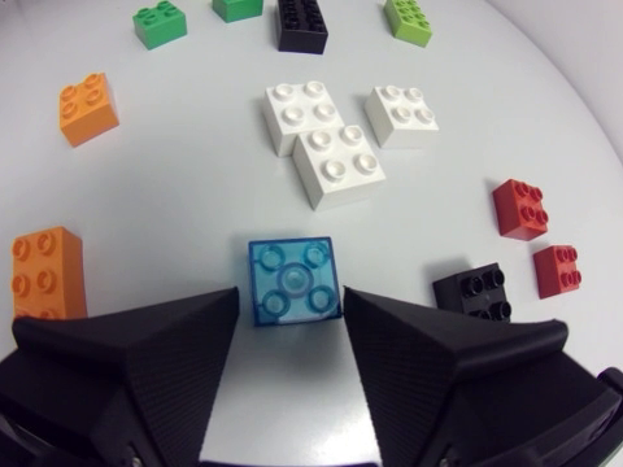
Please tell me the depth of the translucent blue square brick at (295,280) as seen from the camera. Measure in cm. Just the number.
10.4
Please tell me the depth of the spot at pixel (286,145) as seen from the camera. Measure in cm. Just the number.
13.4
Please tell me the depth of the spot at pixel (184,38) as seen from the camera. Measure in cm. Just the number.
16.2
Please tell me the depth of the spot at pixel (268,191) as seen from the camera. Measure in cm. Just the number.
13.4
